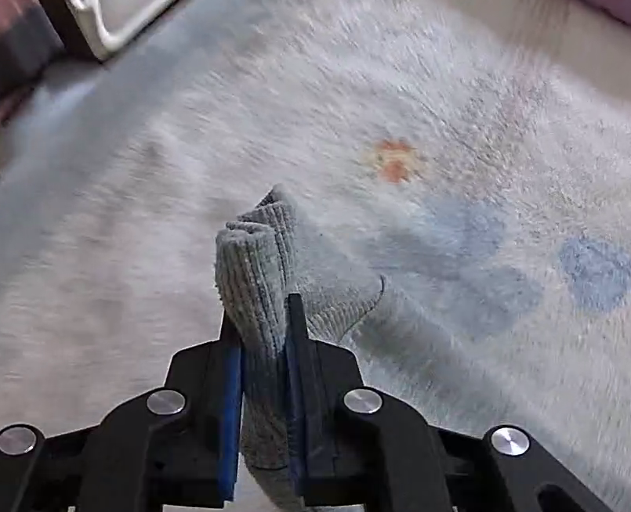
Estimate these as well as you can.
(1) Distance from camera: which is greater, the white fleece blanket located at (455,89) or pixel (309,405)?
Solution: It's the white fleece blanket located at (455,89).
(2) What margin of depth does pixel (434,74) have over pixel (413,358)?
Solution: Around 8.8 cm deeper.
(3) What is the distance between the white fleece blanket located at (455,89) and pixel (561,260), measured point to point?
Solution: 14.3 cm or so.
(4) Depth reading at pixel (160,158)?
Solution: Estimated at 30.5 cm.
